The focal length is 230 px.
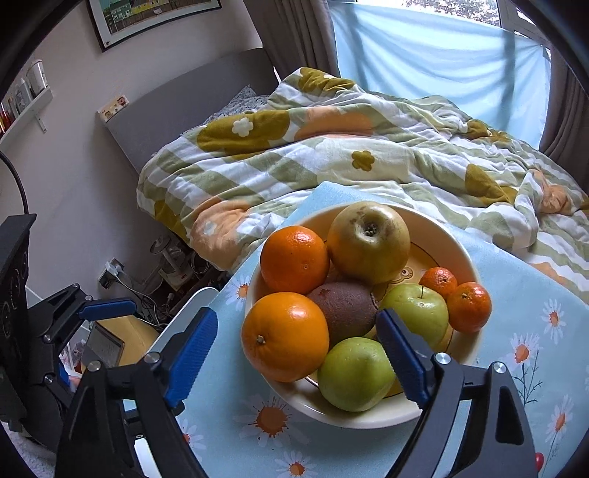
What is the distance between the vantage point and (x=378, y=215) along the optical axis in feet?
0.534

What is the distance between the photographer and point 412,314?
0.410ft

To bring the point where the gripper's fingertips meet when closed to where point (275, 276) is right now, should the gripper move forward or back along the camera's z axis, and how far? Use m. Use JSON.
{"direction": "forward", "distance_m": 0.044}

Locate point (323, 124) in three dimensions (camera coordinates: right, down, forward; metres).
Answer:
(0.091, -0.418, 0.654)

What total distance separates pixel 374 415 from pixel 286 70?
5.234ft

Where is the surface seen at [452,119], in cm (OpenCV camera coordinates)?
(64.2, -54.0, 63.8)

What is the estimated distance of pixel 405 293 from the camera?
0.136 meters

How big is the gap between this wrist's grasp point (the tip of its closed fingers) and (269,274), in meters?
0.054

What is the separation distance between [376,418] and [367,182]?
549mm

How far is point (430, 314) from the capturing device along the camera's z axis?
0.122 metres

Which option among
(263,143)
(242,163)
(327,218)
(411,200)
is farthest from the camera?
(263,143)

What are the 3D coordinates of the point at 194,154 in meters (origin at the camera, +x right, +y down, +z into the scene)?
(-0.357, -0.345, 0.694)

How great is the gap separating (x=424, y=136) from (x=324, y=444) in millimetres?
818

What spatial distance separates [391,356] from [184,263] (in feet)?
3.791

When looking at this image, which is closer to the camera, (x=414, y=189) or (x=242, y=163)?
(x=414, y=189)

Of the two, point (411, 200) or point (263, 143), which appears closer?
point (411, 200)

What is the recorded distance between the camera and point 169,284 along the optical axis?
1.087 m

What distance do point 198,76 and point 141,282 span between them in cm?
119.6

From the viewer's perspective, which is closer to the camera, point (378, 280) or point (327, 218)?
point (378, 280)

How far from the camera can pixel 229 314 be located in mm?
216

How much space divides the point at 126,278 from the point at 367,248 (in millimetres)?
1306

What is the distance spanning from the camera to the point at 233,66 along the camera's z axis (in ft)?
3.077

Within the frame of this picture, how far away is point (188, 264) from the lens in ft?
3.464

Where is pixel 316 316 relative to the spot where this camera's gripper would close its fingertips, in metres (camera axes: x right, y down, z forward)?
(0.012, 0.002, 0.000)

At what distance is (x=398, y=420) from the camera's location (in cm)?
10.3

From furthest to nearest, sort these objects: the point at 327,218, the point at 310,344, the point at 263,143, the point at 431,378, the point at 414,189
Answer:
the point at 263,143 → the point at 414,189 → the point at 327,218 → the point at 310,344 → the point at 431,378

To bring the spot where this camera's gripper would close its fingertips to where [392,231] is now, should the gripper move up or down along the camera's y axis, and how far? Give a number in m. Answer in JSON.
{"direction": "up", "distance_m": 0.051}
